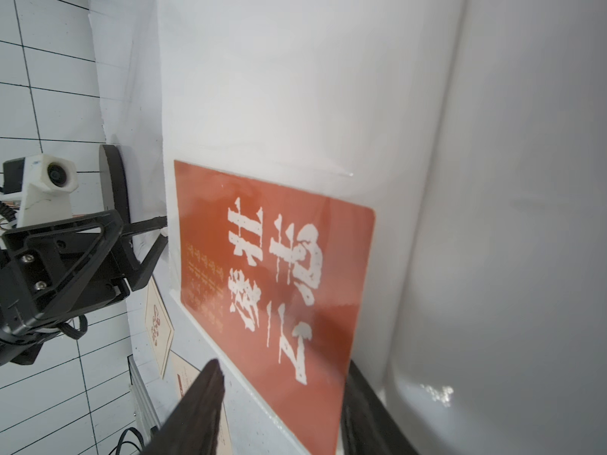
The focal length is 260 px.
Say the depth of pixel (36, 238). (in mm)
166 mm.
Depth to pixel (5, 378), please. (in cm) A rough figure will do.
42 cm.
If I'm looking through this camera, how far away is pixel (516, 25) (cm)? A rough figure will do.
6 cm.
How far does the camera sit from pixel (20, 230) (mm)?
163 mm.
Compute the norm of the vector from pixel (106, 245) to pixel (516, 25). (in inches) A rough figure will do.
9 in.
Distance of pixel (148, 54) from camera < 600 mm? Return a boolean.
True
